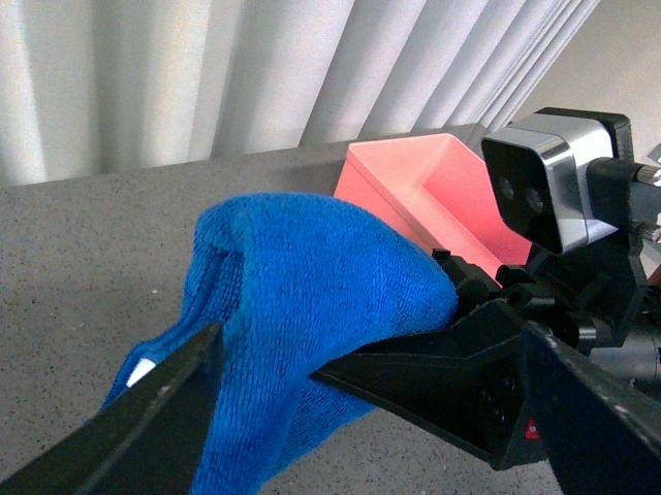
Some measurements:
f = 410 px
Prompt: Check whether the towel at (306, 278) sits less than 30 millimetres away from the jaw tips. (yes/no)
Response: No.

